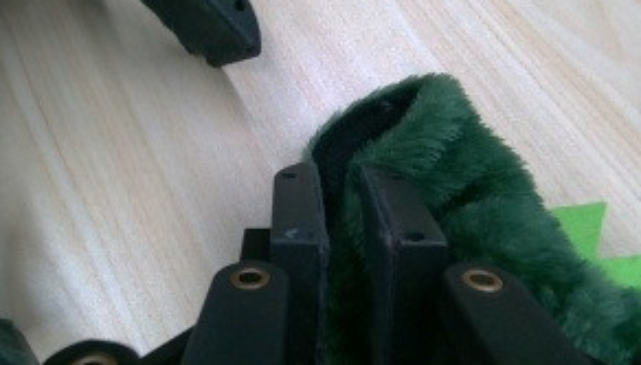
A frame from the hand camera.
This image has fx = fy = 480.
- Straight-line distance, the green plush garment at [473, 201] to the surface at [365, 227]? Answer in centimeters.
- 2.0 cm
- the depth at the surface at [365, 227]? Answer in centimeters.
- 8.4 cm
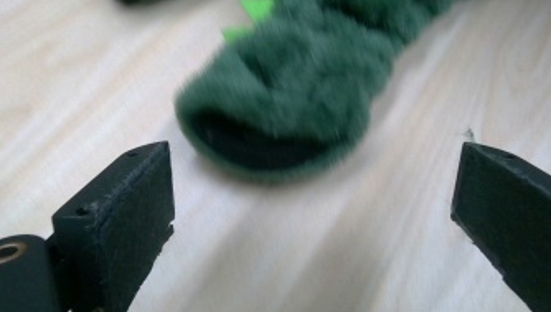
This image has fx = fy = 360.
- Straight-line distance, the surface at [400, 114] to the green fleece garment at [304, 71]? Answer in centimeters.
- 4.9 cm
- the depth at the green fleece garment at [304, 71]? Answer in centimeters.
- 13.2 cm
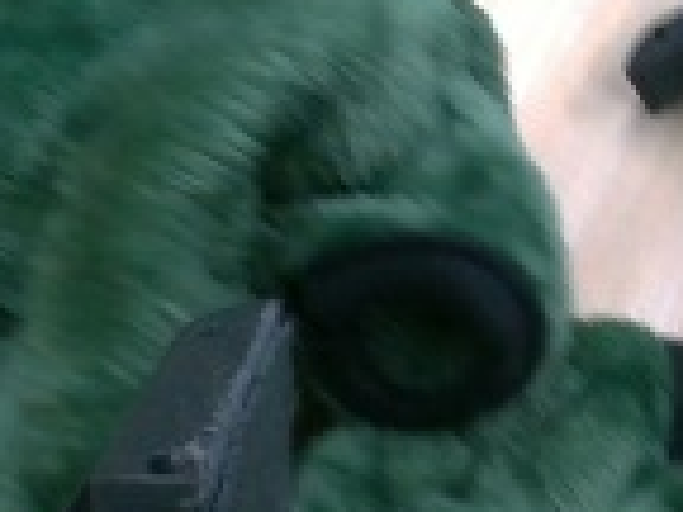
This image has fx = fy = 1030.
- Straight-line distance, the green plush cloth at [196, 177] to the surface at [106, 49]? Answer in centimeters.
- 3.4 cm
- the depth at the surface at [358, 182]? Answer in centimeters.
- 15.2 cm
